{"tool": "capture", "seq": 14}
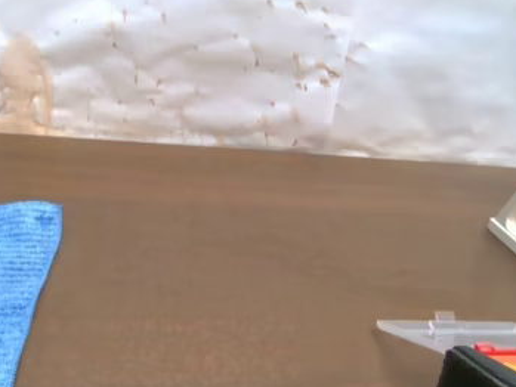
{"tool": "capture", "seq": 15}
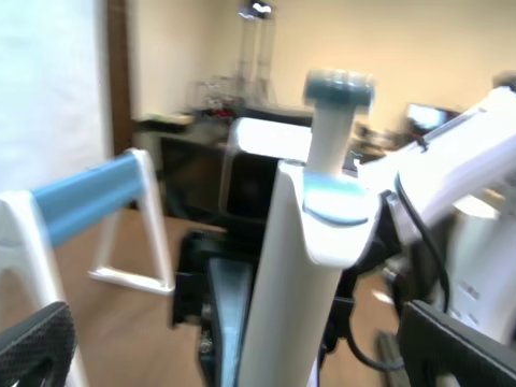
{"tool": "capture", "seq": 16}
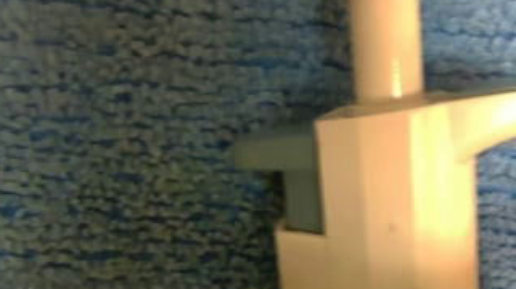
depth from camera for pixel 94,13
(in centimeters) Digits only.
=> 9.5
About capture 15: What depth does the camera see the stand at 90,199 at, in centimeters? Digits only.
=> 46.8
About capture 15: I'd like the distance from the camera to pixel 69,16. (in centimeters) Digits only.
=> 78.2
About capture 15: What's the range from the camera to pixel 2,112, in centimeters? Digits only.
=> 62.9
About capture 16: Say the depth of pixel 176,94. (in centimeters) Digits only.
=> 9.6
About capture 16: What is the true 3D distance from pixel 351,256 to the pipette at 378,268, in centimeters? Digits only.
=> 0.5
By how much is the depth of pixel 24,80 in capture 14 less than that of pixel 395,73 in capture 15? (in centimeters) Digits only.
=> 307.3
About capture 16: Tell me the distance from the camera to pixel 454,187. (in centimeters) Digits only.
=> 7.4
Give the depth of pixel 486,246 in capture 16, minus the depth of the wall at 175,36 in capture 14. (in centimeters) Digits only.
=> -46.3
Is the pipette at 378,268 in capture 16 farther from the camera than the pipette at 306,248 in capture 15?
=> No.
